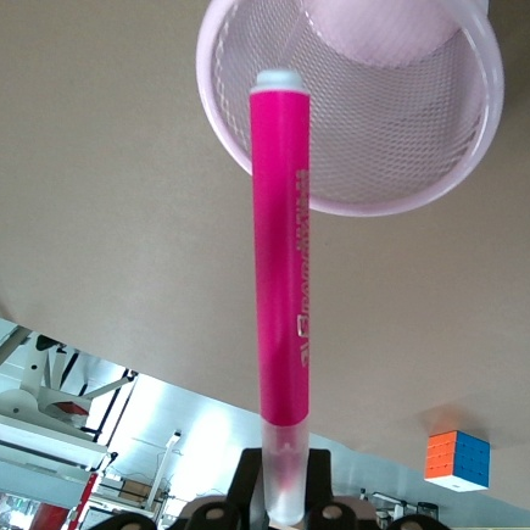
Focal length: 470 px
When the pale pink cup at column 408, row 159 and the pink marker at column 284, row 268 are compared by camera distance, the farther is the pale pink cup.
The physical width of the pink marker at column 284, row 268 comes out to 0.012m.
